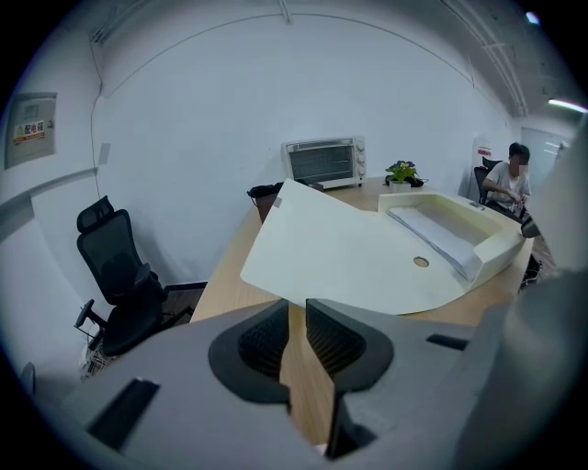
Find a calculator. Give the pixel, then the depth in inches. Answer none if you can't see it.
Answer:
none
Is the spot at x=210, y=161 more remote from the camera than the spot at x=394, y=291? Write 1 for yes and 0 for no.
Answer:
1
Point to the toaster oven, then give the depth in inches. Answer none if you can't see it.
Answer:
x=322, y=162, 25.1 in
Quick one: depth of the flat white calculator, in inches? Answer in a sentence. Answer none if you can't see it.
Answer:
none
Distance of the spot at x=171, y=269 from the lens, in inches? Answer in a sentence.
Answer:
The scene depth at the spot at x=171, y=269 is 43.1 in.
